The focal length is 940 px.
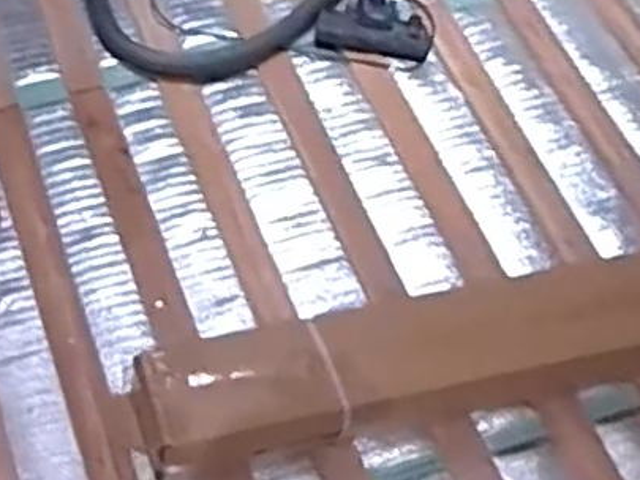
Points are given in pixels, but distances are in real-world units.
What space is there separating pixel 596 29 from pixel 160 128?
0.977m

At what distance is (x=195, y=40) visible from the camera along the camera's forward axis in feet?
6.605

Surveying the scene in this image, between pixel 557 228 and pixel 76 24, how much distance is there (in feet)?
3.453

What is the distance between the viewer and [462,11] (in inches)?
84.03

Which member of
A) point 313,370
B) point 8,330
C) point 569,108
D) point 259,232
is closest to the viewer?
point 313,370

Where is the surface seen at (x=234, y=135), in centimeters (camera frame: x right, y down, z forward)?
(-17.7, -21.5, 192.9)

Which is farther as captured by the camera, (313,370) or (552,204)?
(552,204)

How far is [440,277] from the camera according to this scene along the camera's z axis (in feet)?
5.888

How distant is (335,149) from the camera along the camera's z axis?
6.363 ft

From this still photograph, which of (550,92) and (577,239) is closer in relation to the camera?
(577,239)

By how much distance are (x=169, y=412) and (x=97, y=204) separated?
468mm

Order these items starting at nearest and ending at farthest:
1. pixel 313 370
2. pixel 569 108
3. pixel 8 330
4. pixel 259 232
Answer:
pixel 313 370 < pixel 8 330 < pixel 259 232 < pixel 569 108

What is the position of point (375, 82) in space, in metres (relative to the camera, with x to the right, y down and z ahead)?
(0.108, -0.327, 2.023)

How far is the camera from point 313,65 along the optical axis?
200.7 centimetres

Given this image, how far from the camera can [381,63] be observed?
2.049 metres

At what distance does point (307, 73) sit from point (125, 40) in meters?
0.392

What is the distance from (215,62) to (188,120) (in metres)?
0.166

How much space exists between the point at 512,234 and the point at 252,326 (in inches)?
21.31

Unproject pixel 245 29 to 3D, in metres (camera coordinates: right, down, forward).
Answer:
(-0.163, -0.452, 2.030)

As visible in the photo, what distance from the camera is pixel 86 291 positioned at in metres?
1.698

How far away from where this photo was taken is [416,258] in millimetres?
1816

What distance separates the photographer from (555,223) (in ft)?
6.184

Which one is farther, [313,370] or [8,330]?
[8,330]
